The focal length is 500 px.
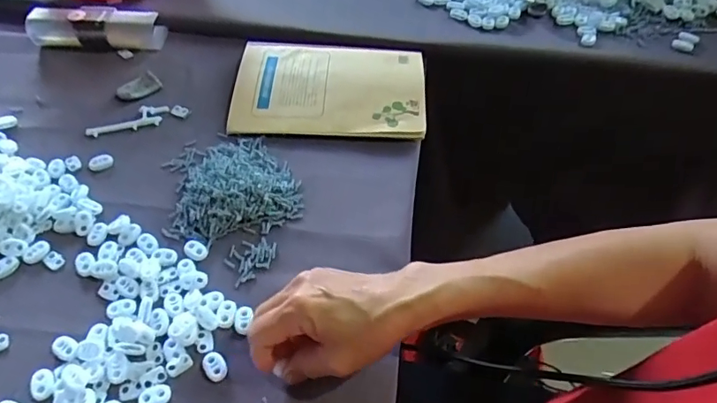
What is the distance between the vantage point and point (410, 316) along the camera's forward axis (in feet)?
1.094

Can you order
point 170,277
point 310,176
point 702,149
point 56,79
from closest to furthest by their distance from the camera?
point 170,277
point 310,176
point 56,79
point 702,149

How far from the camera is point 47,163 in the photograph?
50.6 centimetres

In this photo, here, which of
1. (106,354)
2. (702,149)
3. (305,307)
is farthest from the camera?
(702,149)

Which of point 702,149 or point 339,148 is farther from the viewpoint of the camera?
point 702,149

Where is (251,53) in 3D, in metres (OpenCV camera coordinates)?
(-0.128, -0.176, 0.599)

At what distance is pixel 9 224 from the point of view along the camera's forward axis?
453 mm

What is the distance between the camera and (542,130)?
68.6 cm

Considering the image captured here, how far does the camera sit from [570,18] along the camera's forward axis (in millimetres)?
636

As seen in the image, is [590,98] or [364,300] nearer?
[364,300]

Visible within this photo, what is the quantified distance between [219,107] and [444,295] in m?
0.344

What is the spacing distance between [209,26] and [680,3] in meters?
0.606

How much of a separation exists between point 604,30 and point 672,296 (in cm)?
40.1

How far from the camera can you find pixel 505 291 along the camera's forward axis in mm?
342

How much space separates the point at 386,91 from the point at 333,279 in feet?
0.900

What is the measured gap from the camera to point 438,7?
66.0 centimetres

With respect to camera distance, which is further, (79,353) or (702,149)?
(702,149)

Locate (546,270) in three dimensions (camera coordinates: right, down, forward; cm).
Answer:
(13.1, 4.8, 34.9)

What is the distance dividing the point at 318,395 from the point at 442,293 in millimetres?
123

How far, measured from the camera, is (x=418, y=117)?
1.728 feet

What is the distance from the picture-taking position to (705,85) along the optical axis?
23.40 inches

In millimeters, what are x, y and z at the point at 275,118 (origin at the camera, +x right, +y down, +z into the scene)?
(-88, -88, 533)
